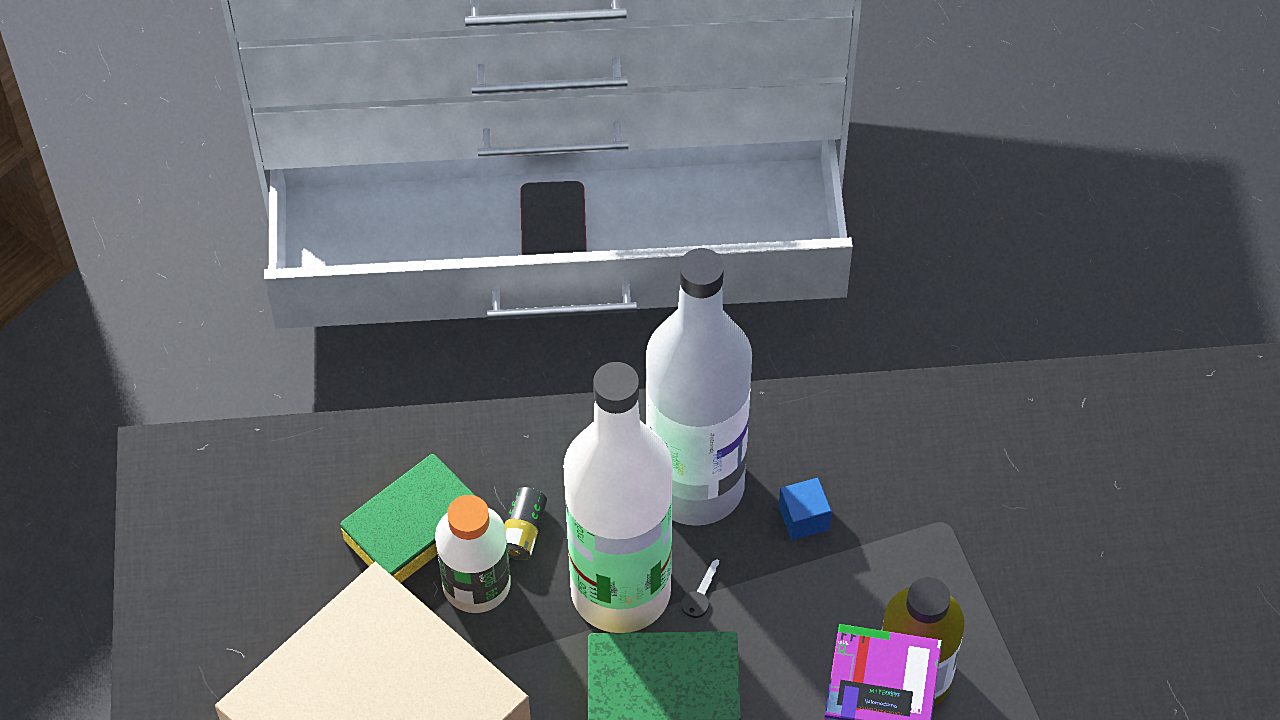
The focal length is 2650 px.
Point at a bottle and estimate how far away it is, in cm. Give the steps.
Pixel: (619, 510)
Edge pixels: (565, 497), (671, 497)
Size in the image = 671 - 565 = 106 px
Actual size: about 7.4 cm
Depth = focal length * actual size / size in the image = 2650 * 7.4 / 106 = 185.0 cm
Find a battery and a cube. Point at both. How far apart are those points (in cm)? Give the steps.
Battery: pixel (524, 522), depth: about 201.1 cm
Cube: pixel (805, 508), depth: about 201.0 cm
Offset in the image plane: about 21.3 cm
Depth offset = 201.1 - 201.0 = 0.1 cm
Total distance = sqrt(offset in the image plane^2 + depth offset^2) = sqrt(21.3^2 + 0.1^2) = 21.3 cm
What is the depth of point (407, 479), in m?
2.030
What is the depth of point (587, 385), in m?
2.998
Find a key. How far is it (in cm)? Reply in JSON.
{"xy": [699, 596], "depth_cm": 200.1}
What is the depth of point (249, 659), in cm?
198.0
